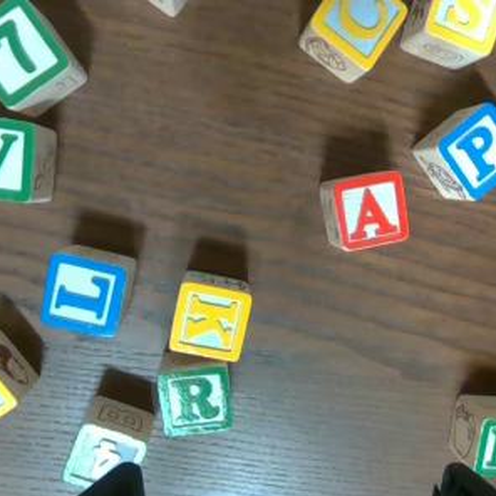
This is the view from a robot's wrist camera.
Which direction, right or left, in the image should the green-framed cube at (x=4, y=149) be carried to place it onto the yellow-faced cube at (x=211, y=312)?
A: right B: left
A: right
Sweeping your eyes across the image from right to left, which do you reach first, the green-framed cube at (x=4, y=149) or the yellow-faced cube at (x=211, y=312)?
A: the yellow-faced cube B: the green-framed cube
A: the yellow-faced cube
